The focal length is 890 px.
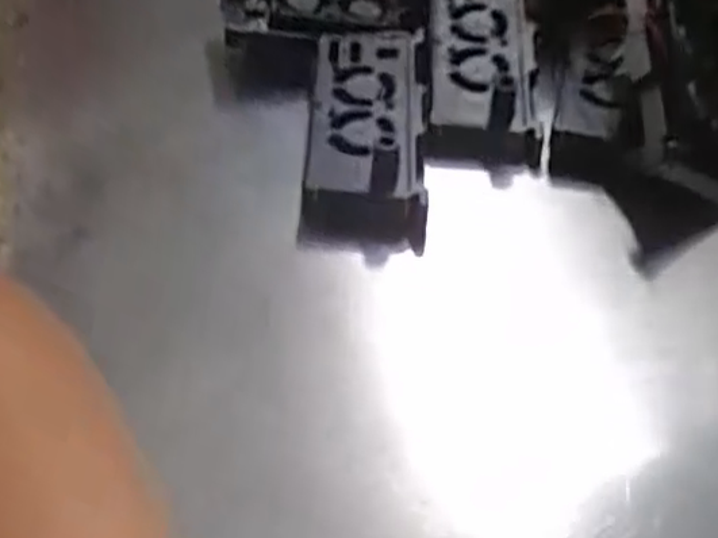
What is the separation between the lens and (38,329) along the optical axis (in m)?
0.351

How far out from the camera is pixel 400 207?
1.537 ft

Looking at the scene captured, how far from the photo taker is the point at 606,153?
1.624ft

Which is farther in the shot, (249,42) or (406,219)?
(249,42)

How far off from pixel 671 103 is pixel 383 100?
16.2cm

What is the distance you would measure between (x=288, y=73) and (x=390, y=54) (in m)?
0.065

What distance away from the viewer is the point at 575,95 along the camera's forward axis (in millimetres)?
531

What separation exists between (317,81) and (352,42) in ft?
0.152

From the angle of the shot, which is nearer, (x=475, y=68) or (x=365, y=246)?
(x=365, y=246)

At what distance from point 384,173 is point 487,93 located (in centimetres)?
9.7

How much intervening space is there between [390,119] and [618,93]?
0.133m

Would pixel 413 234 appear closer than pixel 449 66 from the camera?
Yes

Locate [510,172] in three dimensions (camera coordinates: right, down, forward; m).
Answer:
(0.089, -0.057, 0.519)

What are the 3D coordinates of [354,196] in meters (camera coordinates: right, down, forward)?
(-0.002, -0.038, 0.471)

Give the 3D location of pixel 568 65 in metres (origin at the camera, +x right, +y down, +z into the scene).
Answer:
(0.130, -0.126, 0.544)

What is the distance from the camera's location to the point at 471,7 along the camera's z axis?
58.0 cm

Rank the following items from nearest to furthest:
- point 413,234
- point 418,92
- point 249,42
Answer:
point 413,234
point 418,92
point 249,42

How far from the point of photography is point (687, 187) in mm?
472

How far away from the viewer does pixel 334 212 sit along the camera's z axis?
1.572 ft

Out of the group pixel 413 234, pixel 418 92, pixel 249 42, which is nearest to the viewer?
pixel 413 234

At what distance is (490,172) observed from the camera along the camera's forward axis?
0.528 metres

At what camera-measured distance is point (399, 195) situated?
18.44 inches

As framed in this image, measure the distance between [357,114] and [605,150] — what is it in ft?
0.469
